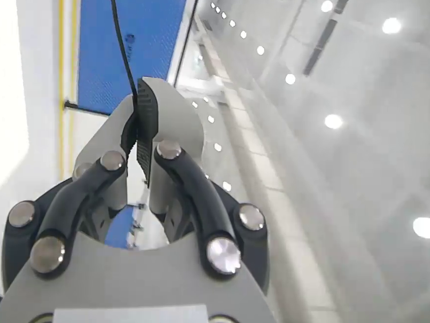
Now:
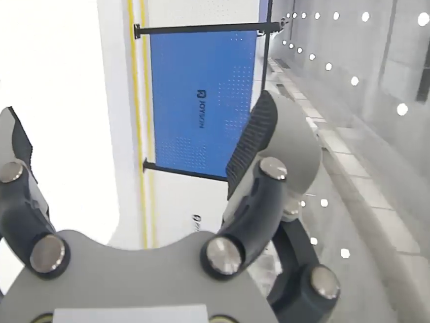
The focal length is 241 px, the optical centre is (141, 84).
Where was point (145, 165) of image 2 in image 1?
[66, 105]
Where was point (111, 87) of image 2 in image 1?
[30, 17]
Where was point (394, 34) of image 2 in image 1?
[300, 13]
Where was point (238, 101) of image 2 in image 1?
[163, 53]
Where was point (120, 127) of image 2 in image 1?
[39, 62]
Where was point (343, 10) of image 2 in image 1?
out of view
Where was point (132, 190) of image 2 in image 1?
[48, 126]
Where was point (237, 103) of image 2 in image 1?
[161, 51]
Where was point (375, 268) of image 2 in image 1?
[246, 194]
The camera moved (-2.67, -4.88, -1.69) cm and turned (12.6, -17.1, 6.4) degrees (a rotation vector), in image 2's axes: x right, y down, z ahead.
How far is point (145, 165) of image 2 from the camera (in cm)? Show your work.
In image 1: (66, 105)
Lens distortion: small
With the camera's turn undone = (66, 105) rotated by (-12.6, 17.1, -6.4) degrees = (144, 163)
Parallax in y = 163 - 165 = -2 px, too small to triangulate
Depth by eye ≈ 266.5 cm
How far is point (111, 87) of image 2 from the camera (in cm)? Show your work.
In image 1: (30, 17)
Lens distortion: small
With the camera's turn undone = (30, 17) rotated by (-12.6, 17.1, -6.4) degrees = (108, 83)
Parallax in y = 83 - 87 = -4 px, too small to triangulate
Depth by eye ≈ 196.3 cm
